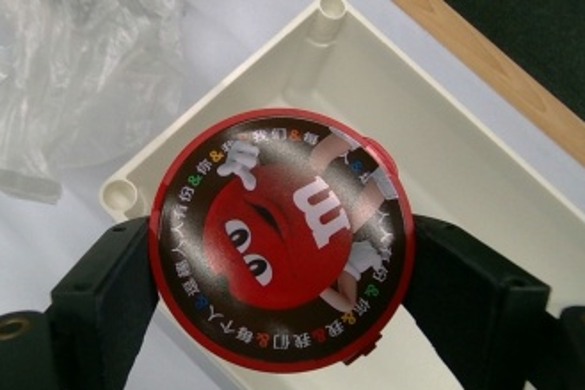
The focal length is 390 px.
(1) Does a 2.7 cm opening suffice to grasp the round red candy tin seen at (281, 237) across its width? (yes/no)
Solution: no
